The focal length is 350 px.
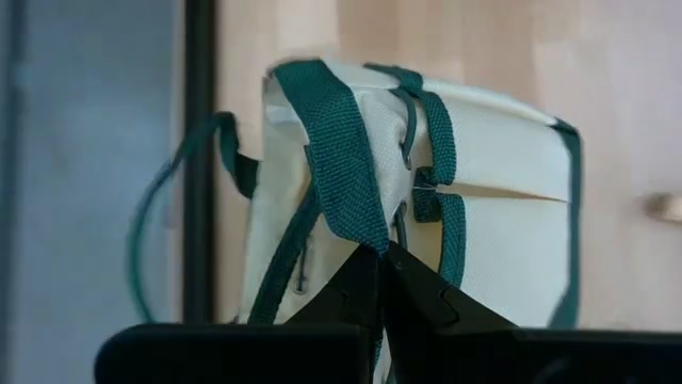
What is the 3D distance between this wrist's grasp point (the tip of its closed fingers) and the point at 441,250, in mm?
26

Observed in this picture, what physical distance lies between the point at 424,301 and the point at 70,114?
367 millimetres

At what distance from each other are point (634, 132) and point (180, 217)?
0.33 metres

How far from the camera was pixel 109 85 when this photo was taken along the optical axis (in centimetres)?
30.3

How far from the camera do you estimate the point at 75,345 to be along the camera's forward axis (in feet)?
0.94

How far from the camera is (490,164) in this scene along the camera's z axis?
13.2 cm

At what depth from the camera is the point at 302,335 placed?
35 mm

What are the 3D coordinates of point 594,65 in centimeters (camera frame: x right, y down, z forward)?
(17.6, -9.1, 24.0)

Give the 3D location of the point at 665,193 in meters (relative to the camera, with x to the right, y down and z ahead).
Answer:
(0.213, -0.001, 0.226)

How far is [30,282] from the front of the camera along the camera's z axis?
29.8cm

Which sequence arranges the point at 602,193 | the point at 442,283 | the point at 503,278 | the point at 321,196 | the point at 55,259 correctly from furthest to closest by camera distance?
the point at 55,259 → the point at 602,193 → the point at 503,278 → the point at 321,196 → the point at 442,283

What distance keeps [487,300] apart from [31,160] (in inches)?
15.32

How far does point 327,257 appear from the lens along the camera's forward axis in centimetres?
12.1

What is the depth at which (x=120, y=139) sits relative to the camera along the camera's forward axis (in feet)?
0.97

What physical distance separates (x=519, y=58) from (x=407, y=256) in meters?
0.22

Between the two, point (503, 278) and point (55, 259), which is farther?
point (55, 259)

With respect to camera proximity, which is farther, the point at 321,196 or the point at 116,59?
the point at 116,59

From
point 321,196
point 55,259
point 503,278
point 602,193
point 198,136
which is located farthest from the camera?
point 55,259

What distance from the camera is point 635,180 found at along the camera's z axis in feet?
0.75

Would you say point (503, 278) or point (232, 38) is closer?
point (503, 278)

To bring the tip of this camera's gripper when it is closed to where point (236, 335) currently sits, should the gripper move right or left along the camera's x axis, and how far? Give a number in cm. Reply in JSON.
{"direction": "left", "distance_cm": 2.1}

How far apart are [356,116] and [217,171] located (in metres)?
0.20

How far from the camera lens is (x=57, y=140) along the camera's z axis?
307 millimetres

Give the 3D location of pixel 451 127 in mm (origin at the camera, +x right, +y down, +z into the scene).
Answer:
(39, -25, 125)

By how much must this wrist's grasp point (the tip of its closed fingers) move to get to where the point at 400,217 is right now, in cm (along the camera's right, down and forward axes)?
(0.9, -1.2, 0.9)

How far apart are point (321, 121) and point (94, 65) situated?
0.31m

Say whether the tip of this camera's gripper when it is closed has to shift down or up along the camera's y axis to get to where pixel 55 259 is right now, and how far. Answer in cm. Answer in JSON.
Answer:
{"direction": "down", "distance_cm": 3.7}
